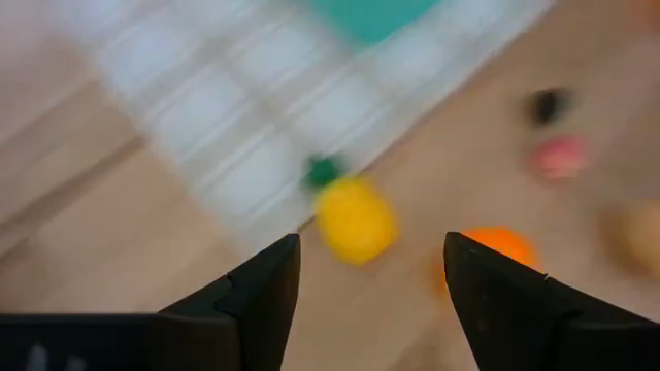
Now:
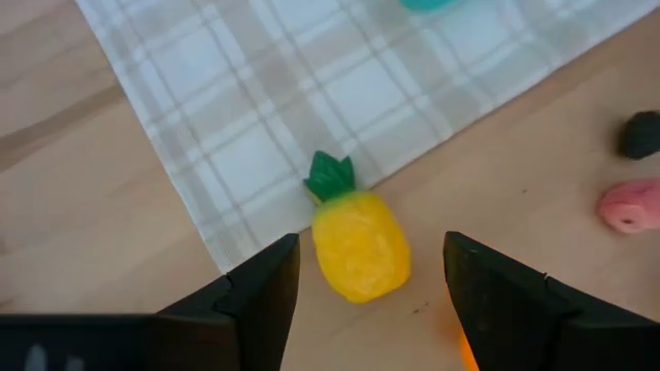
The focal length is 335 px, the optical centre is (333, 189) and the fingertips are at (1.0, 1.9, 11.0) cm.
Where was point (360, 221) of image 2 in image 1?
[352, 204]
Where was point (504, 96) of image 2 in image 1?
[443, 94]
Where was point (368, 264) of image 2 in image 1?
[363, 234]
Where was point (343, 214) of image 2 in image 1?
[339, 200]
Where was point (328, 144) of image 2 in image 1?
[316, 151]
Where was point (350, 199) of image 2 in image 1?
[342, 188]
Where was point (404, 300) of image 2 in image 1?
[395, 260]
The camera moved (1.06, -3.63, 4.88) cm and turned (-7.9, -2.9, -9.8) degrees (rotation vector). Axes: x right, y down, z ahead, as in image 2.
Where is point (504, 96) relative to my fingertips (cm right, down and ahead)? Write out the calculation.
Same point in image 1: (443, 94)
Lens distortion: small
With the camera's turn undone = (443, 94) rotated by (7.9, 2.9, 9.8) degrees = (488, 63)
Shift in y = 63 - 96 = -33 px
Pixels from centre = 63 - 189 = -126 px
Depth = (focal length * move down - pixels from centre * move ahead) / shift = (335 * (-3.63) - (-126) * 4.88) / (-33) = (-1216.05 - (-614.88)) / (-33) = -601.17 / (-33) = 18.2 cm
Right of the camera ≈ 9.4 cm
Down from the camera ≈ -5.1 cm
From the fingertips = (right, down, depth) - fingertips = (9.4, -5.1, 18.2) - (1.0, 1.9, 11.0) = (8.4, -7.0, 7.2) cm
Between the fingers? no
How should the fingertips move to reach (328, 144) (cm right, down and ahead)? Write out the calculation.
Same point in image 1: (316, 151)
Lens distortion: small
With the camera's turn undone = (316, 151) rotated by (7.9, 2.9, 9.8) degrees = (344, 102)
Shift in y = 102 - 144 = -42 px
Pixels from centre = 102 - 189 = -87 px
Depth = (focal length * move down - pixels from centre * move ahead) / shift = (335 * (-3.63) - (-87) * 4.88) / (-42) = (-1216.05 - (-424.56)) / (-42) = -791.49 / (-42) = 18.8 cm
Right of the camera = (x - centre x) * depth / focal length = (328 - 333) * 18.8 / 335 = -0.3 cm
Down from the camera = (y - centre y) * depth / focal length = (144 - 189) * 18.8 / 335 = -2.5 cm
From the fingertips = (right, down, depth) - fingertips = (-0.3, -2.5, 18.8) - (1.0, 1.9, 11.0) = (-1.3, -4.4, 7.8) cm
Between the fingers? no
